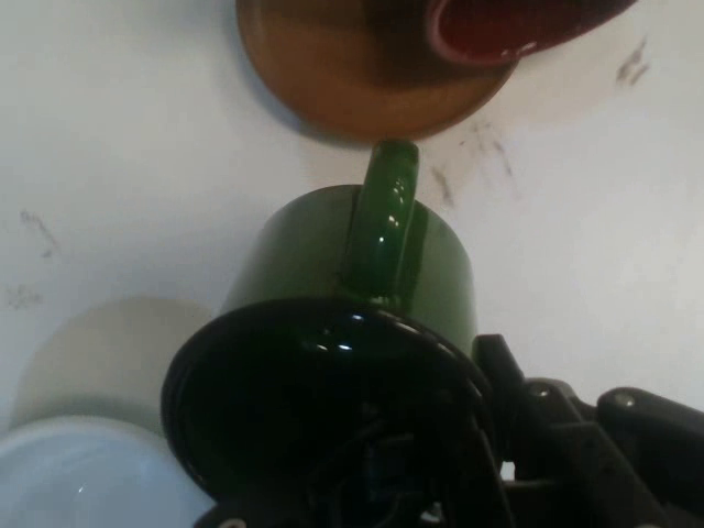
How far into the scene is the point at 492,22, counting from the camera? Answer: About 0.276 metres from the camera.
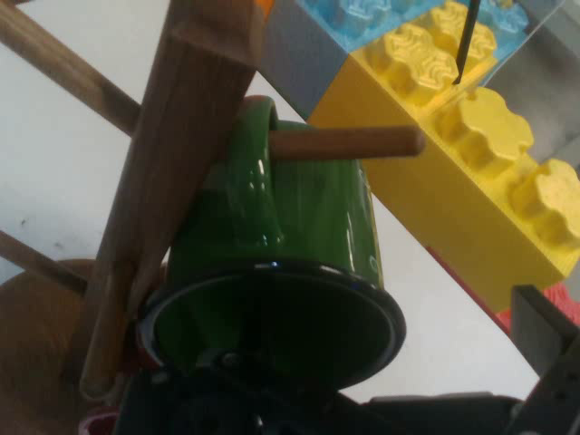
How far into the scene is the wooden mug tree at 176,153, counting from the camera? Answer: About 0.161 metres from the camera.
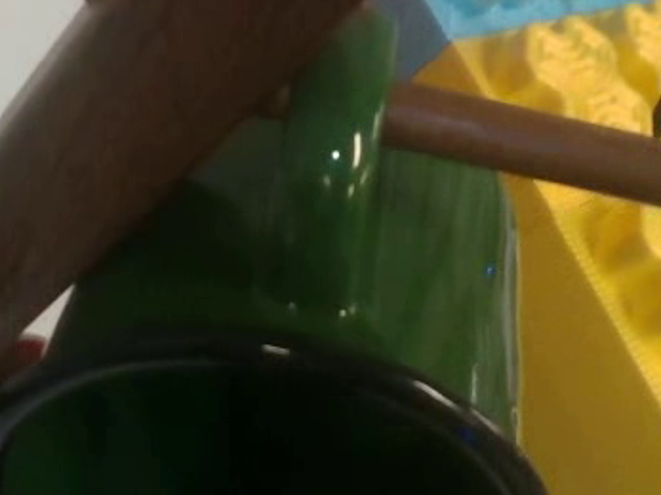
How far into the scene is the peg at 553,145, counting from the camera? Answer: About 0.160 metres from the camera.
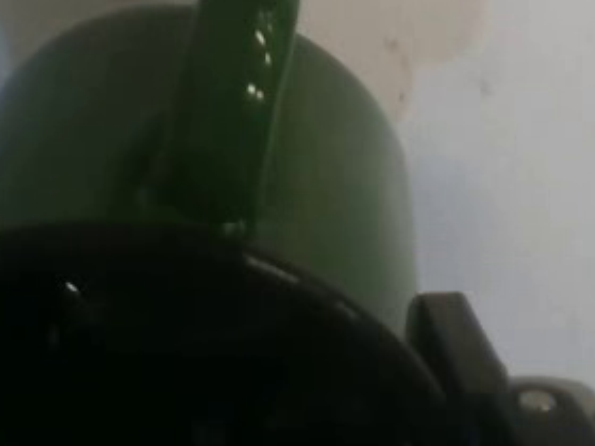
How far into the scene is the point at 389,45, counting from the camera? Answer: About 0.238 metres from the camera.
